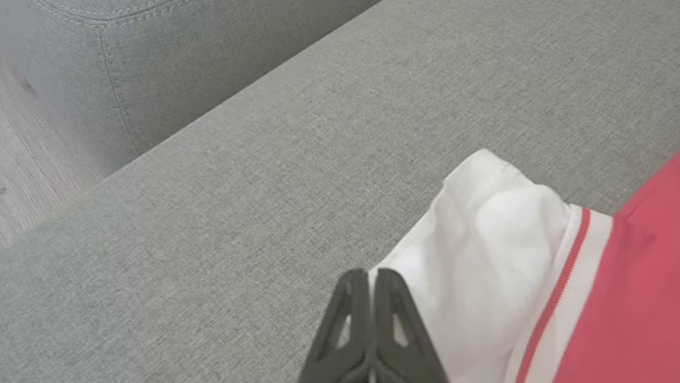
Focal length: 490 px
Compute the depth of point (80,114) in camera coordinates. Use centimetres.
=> Roughly 42.5 centimetres from the viewpoint.
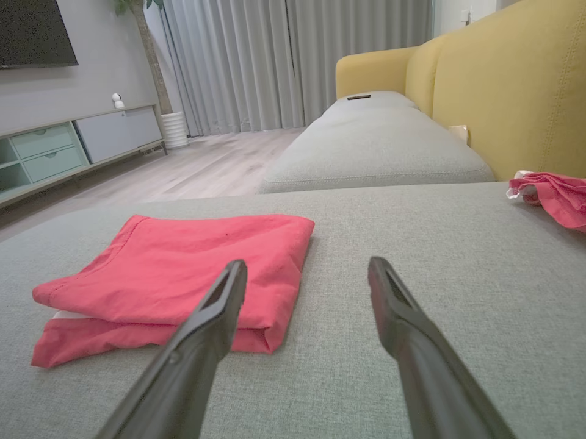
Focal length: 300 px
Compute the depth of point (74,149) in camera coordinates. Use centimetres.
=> Roughly 218.4 centimetres from the viewpoint.
